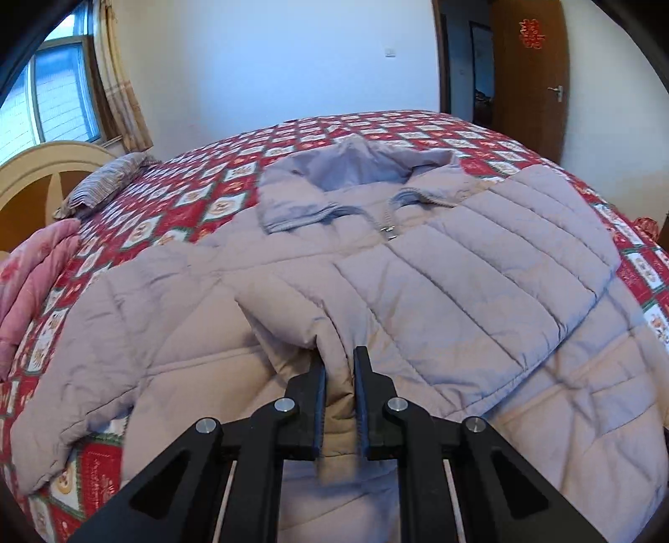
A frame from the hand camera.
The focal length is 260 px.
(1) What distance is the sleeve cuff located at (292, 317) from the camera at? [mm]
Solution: 117
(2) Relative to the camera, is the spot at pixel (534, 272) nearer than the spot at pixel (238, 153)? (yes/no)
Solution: Yes.
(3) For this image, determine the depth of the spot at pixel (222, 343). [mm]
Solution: 159
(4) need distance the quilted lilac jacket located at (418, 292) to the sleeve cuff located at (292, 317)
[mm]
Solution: 84
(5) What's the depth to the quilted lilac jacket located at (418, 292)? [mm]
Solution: 159
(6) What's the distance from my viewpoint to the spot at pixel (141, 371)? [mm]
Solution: 169
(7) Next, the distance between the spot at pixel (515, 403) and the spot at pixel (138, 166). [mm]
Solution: 1590
